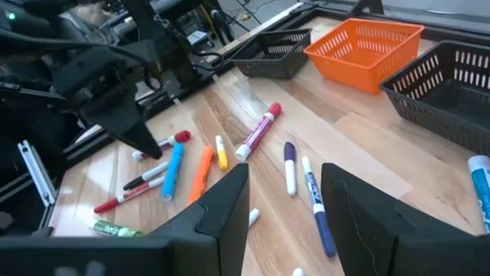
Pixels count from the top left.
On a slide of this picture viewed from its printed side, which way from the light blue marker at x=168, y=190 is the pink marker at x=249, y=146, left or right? right
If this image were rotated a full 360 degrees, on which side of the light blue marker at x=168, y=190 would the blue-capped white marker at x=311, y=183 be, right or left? right
